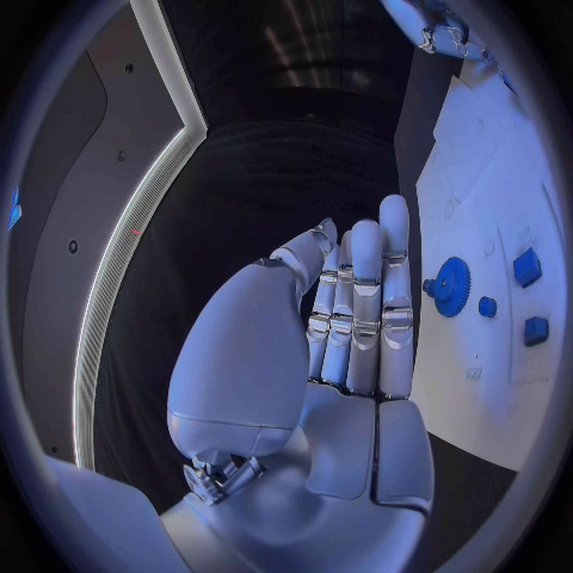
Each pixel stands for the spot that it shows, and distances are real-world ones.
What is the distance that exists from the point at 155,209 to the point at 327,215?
4.510ft

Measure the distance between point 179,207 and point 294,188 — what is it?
2.708ft

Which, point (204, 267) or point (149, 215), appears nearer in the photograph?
point (204, 267)

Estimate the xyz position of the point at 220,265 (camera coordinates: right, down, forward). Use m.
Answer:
(-0.315, -0.080, 0.706)

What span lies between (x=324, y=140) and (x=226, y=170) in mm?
668

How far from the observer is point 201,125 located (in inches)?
45.06

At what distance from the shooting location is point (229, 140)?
1104 millimetres

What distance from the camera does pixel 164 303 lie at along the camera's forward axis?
702mm

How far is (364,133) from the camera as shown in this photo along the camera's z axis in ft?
2.702

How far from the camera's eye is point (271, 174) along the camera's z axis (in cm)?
83.5

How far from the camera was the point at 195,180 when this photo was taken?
1013 millimetres

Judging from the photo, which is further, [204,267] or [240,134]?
[240,134]

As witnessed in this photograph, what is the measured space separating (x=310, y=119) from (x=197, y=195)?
908 mm

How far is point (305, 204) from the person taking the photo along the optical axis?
0.726m

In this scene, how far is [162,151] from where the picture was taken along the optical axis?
1005 millimetres

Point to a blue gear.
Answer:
(451,288)

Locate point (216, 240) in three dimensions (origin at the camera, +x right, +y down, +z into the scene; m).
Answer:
(-0.363, -0.189, 0.760)
